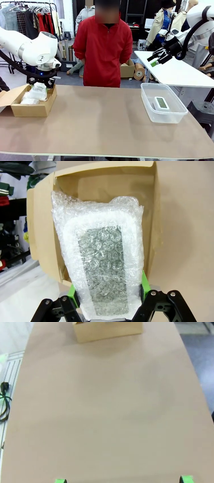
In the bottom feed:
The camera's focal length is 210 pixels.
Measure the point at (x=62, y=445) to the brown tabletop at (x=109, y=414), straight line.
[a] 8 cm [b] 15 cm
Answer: [b]
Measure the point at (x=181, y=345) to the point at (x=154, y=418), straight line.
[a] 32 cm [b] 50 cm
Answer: [a]
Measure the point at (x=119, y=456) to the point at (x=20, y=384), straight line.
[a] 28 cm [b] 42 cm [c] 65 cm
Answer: [b]
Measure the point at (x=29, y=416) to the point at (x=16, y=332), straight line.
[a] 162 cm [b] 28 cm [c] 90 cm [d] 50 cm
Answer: [a]
